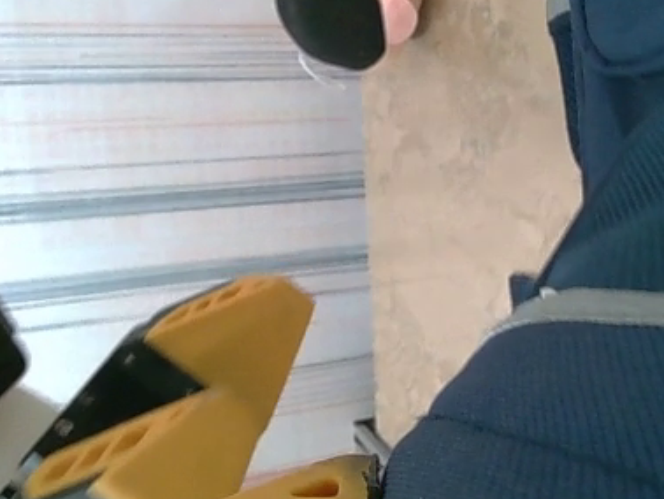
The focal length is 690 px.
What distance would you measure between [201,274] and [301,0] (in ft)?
1.000

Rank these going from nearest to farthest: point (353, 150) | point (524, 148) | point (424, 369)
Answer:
point (524, 148) < point (424, 369) < point (353, 150)

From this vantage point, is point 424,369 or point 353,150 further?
point 353,150

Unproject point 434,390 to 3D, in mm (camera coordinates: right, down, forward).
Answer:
(79, 108, 524)

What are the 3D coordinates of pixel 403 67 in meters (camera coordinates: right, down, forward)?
(0.054, -0.138, 0.514)

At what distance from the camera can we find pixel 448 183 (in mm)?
460

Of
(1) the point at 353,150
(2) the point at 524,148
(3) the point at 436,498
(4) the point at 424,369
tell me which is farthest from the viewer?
(1) the point at 353,150

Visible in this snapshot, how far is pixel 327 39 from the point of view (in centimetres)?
44.5

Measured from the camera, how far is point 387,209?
576mm

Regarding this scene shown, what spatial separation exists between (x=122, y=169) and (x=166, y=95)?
76 millimetres

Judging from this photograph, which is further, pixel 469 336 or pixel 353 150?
pixel 353 150

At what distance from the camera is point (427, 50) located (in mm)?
470

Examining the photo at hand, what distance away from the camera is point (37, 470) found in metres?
0.192

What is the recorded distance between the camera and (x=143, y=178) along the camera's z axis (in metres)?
0.632

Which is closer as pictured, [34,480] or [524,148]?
[34,480]

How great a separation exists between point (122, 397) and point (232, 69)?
459 millimetres

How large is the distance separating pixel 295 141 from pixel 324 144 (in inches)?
1.11

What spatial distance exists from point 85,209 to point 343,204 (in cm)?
23.8

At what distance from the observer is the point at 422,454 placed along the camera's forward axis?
0.251ft

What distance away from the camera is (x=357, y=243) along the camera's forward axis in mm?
700

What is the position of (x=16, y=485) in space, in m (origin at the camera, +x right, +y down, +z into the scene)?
(-0.088, 0.066, 0.201)

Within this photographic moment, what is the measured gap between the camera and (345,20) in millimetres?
435

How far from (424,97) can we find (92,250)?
0.334m
